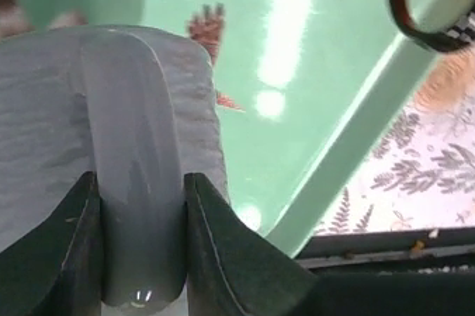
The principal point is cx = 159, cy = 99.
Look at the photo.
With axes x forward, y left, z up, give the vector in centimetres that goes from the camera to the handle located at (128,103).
[12.7, 0.6, -0.1]
